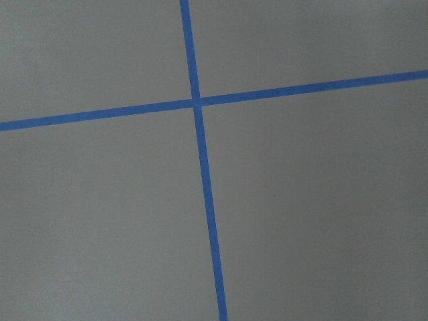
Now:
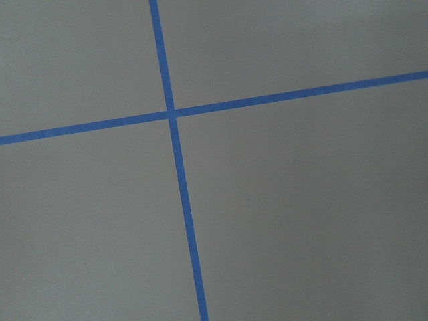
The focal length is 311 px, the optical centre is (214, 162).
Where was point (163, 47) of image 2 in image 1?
[190, 31]
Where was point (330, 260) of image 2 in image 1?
[356, 261]
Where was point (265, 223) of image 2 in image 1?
[290, 220]
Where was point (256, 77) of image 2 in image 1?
[287, 67]
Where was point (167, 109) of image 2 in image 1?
[192, 97]
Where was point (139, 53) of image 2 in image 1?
[165, 37]
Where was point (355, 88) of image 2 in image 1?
[391, 82]
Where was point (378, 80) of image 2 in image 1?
[416, 74]
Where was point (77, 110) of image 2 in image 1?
[97, 94]
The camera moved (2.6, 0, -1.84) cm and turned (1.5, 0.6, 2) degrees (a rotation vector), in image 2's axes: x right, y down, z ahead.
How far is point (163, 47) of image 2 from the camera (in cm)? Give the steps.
Match in image 1: (190, 31)
Lens distortion: small
Corrected for the turn = (190, 31) rotated by (-1.5, -0.6, -2) degrees = (183, 41)
Shift in x = 183 - 163 = 20 px
Pixels from centre = 183 - 214 = -31 px
Depth = (focal length * move right - pixels from centre * move ahead) / shift = (311 * 2.6 - (-31) * (-1.84)) / 20 = (808.6 - 57.04) / 20 = 751.56 / 20 = 37.6 cm
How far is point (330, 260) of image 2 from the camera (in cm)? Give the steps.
Match in image 1: (356, 261)
Lens distortion: small
Corrected for the turn = (356, 261) rotated by (-1.5, -0.6, -2) degrees = (357, 265)
Shift in x = 357 - 330 = 27 px
Pixels from centre = 357 - 214 = 143 px
Depth = (focal length * move right - pixels from centre * move ahead) / shift = (311 * 2.6 - 143 * (-1.84)) / 27 = (808.6 - (-263.12)) / 27 = 1071.72 / 27 = 39.7 cm
